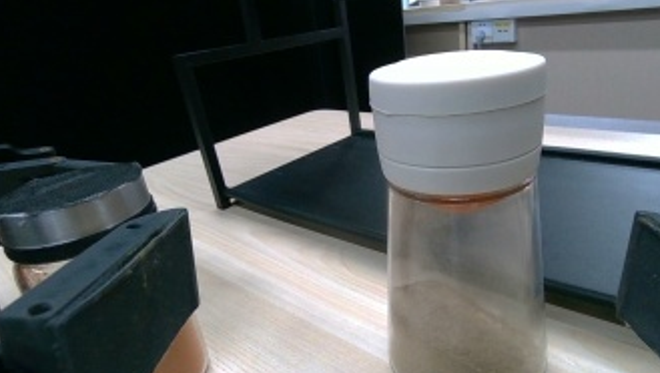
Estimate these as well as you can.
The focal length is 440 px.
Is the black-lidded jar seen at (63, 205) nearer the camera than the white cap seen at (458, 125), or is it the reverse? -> The white cap
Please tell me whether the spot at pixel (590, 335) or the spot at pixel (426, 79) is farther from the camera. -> The spot at pixel (590, 335)
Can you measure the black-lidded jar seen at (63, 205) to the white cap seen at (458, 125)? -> Around 5.8 inches
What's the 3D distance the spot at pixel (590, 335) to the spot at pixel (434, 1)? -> Around 70.2 inches
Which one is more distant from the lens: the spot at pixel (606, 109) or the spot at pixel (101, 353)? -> The spot at pixel (606, 109)
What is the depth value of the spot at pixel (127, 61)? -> Around 51.5 inches
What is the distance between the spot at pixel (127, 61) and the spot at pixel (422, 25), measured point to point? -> Around 42.6 inches
